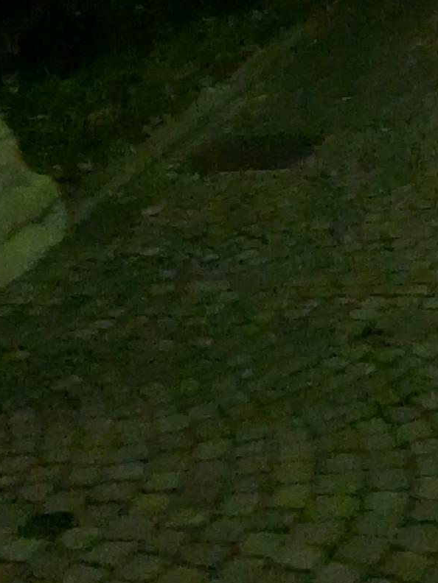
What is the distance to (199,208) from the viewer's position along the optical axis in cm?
495

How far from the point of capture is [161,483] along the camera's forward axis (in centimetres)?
288

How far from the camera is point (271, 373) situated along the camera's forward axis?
131 inches

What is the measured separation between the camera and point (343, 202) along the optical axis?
470 centimetres

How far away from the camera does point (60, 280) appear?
4.35 metres

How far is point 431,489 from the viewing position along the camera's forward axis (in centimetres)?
264

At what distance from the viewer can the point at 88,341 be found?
3.80 metres
